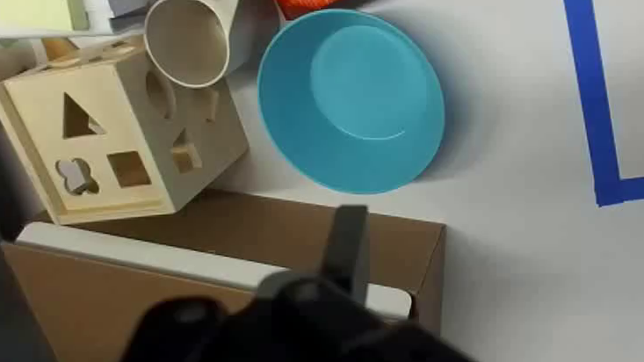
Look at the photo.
If I'm looking through this camera, how far away is the spot at (500, 295)?
Options: 69 centimeters | 127 centimeters
Answer: 69 centimeters
If I'm looking through this camera, how far away is the spot at (580, 183)?
Options: 60 centimeters | 129 centimeters
Answer: 60 centimeters
If I'm looking through this camera, how far away is the spot at (466, 321)?
Options: 38 centimeters | 260 centimeters | 73 centimeters | 137 centimeters
Answer: 73 centimeters
